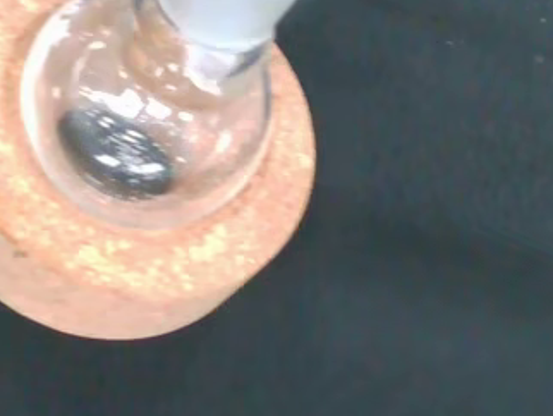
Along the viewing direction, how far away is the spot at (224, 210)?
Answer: Somewhere near 20.9 centimeters.
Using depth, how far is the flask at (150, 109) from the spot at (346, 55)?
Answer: ~9.9 centimeters
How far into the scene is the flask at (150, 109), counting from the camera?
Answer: That's 19.3 centimeters.
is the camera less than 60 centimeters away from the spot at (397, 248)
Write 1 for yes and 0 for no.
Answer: 1
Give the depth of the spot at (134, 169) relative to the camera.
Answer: It's roughly 19.9 centimeters from the lens.
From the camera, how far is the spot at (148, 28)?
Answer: It's about 17.9 centimeters away.
